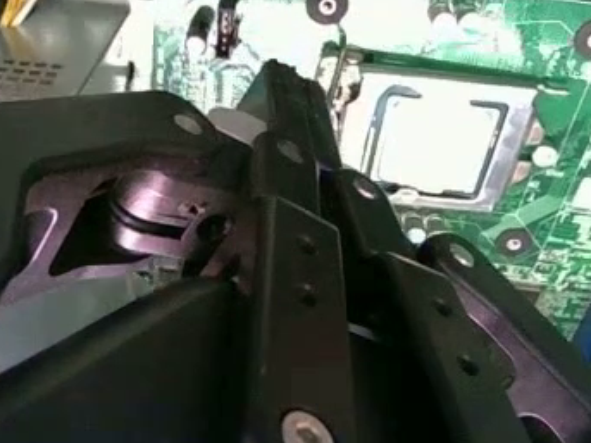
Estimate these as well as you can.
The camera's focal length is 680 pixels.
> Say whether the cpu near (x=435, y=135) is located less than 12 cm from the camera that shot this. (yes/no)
No
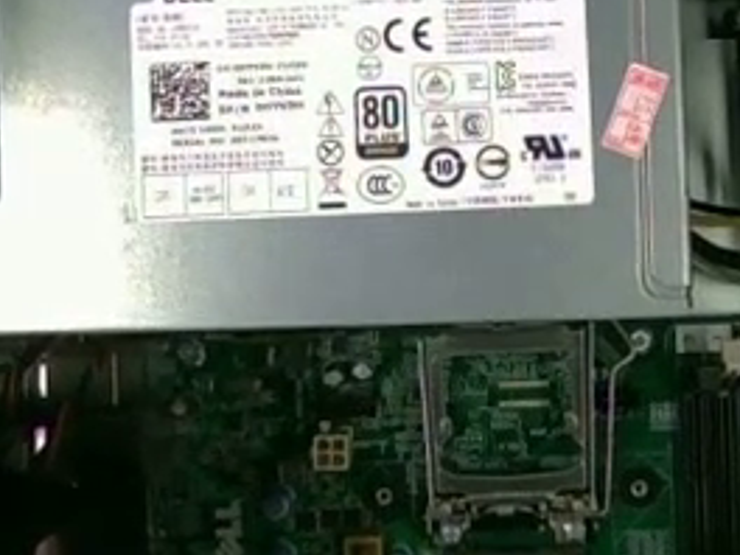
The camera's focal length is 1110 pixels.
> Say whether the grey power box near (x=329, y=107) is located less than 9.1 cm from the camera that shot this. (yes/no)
No
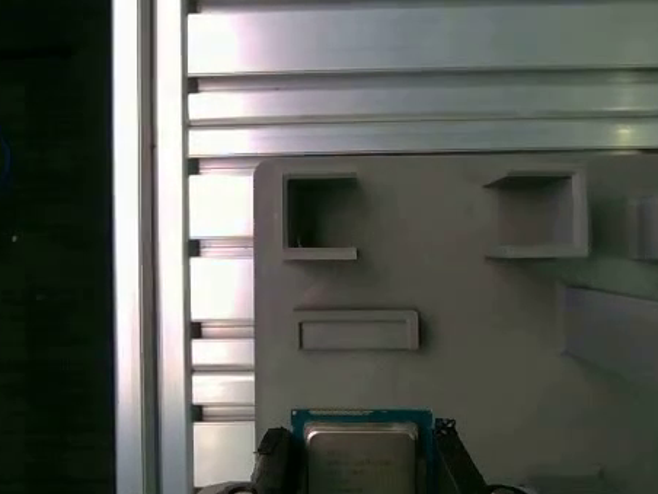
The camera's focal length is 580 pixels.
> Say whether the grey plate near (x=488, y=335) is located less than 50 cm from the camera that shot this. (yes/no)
Yes
